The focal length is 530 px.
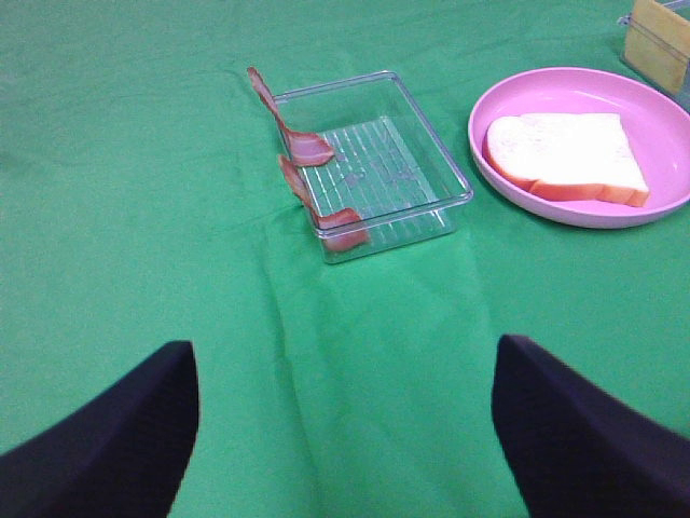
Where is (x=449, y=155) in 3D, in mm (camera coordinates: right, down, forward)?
(90, -68, 452)

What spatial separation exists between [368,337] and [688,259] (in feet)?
0.885

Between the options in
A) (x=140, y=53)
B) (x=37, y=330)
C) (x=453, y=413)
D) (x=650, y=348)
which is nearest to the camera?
(x=453, y=413)

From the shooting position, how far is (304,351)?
39.6 centimetres

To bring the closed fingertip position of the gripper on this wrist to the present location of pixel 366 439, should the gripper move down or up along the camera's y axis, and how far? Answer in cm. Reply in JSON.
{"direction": "down", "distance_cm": 10.3}

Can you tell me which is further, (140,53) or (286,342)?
(140,53)

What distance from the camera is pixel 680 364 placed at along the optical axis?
1.241ft

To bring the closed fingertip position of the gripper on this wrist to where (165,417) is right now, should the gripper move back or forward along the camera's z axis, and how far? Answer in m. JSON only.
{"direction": "back", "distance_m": 0.021}

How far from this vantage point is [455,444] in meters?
0.349

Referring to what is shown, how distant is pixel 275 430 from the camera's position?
14.17 inches

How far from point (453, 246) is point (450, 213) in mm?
33

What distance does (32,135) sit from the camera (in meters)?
0.575

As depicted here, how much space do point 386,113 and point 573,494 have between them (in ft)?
1.679

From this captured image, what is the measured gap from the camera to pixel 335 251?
443mm

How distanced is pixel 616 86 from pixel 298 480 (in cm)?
48.1

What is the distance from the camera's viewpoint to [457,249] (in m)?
0.452

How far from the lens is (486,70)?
24.38 inches

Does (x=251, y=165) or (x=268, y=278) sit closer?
(x=268, y=278)

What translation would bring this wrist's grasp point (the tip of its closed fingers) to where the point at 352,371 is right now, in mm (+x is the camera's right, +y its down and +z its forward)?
(6, 66, 263)

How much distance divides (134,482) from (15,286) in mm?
430

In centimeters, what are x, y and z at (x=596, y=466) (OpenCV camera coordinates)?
(3.7, 3.4, 7.8)

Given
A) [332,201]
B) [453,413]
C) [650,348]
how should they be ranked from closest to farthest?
[453,413] < [650,348] < [332,201]

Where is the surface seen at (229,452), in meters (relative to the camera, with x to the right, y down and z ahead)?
(-0.075, 0.142, 0.352)

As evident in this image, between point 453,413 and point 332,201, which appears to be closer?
point 453,413

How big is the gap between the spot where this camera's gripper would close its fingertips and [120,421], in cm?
5.1

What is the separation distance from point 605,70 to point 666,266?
279 millimetres

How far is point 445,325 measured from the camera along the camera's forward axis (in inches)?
15.96
